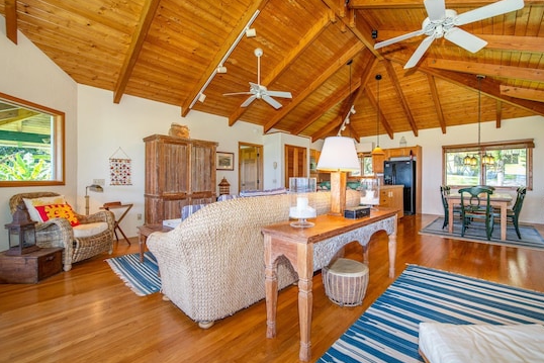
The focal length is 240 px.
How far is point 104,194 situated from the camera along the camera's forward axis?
4.72 meters

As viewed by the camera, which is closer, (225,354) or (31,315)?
(225,354)

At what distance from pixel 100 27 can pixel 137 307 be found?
3.87m

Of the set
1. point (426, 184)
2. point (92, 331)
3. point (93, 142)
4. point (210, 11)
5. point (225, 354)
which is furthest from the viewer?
point (426, 184)

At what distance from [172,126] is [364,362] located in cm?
492

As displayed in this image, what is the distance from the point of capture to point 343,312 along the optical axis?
81.5 inches

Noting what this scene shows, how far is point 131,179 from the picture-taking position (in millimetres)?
5028

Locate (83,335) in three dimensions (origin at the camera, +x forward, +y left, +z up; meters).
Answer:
(1.92, 1.40, -1.16)

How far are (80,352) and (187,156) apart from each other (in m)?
3.77

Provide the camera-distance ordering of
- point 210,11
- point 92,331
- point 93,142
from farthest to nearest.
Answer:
point 93,142 > point 210,11 > point 92,331

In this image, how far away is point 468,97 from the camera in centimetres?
595

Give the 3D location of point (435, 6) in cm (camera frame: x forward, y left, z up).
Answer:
(215, -151, 161)

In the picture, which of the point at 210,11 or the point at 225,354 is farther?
the point at 210,11

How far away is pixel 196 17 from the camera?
3.86 meters

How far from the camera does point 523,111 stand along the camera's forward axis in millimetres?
5856

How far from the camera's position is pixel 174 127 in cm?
504

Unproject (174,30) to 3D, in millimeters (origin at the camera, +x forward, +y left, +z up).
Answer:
(3991, 1511, 2373)

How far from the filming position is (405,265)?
124 inches

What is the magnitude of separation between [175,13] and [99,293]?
3.80 metres

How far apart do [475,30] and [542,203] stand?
5237 millimetres

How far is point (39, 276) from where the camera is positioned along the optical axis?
2907mm

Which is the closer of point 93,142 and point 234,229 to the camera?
point 234,229

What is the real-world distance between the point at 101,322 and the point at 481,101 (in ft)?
27.8
